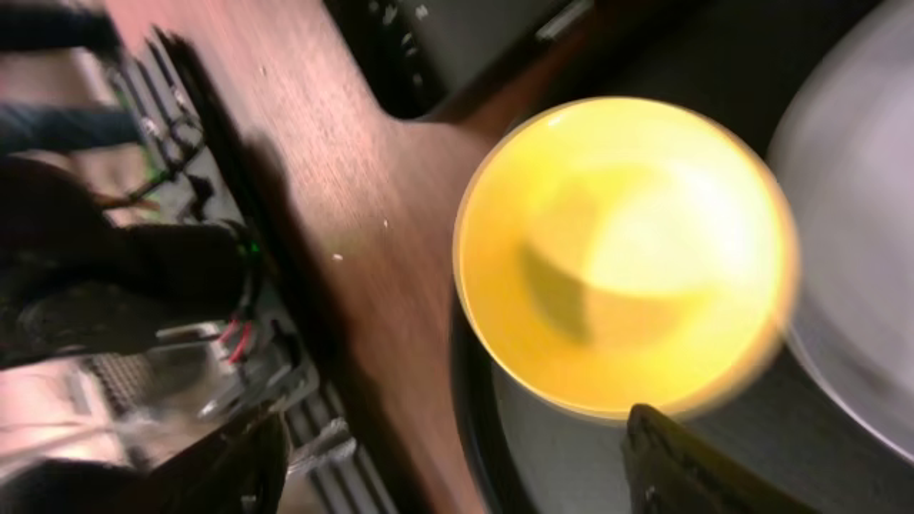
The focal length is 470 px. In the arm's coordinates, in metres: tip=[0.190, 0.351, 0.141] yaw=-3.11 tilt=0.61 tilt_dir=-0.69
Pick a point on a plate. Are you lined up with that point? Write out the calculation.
Plate: at (857, 214)
Spot straight below the gripper: (592, 319)
Offset right in the image ≈ 0.098 m
Offset up in the image ≈ 0.049 m
Image right, in the arm's axes = (cos(yaw), sin(yaw)) = (cos(-3.11), sin(-3.11)) = (-1.000, -0.032)
Image up, in the arm's axes = (-sin(yaw), cos(yaw)) = (0.032, -1.000)
Move = offset right × image right + offset up × image up = 0.098 × (-1.000, -0.032) + 0.049 × (0.032, -1.000) = (-0.096, -0.052) m
Target = tip + move = (0.190, 0.351) + (-0.096, -0.052) = (0.094, 0.299) m
Distance to move = √((-0.096)² + (-0.052)²) = 0.109 m
Lined up (within 0.02 m)? 0.109 ≥ 0.02, so no
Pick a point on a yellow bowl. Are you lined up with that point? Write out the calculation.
Yellow bowl: at (629, 257)
Spot straight below the gripper: (592, 319)
Offset right in the image ≈ 0.015 m
Offset up in the image ≈ 0.030 m
Image right, in the arm's axes = (cos(yaw), sin(yaw)) = (cos(-3.11), sin(-3.11)) = (-1.000, -0.032)
Image up, in the arm's axes = (-sin(yaw), cos(yaw)) = (0.032, -1.000)
Move = offset right × image right + offset up × image up = 0.015 × (-1.000, -0.032) + 0.030 × (0.032, -1.000) = (-0.014, -0.030) m
Target = tip + move = (0.190, 0.351) + (-0.014, -0.030) = (0.176, 0.321) m
Distance to move = √((-0.014)² + (-0.030)²) = 0.033 m
Lined up (within 0.02 m)? 0.033 ≥ 0.02, so no
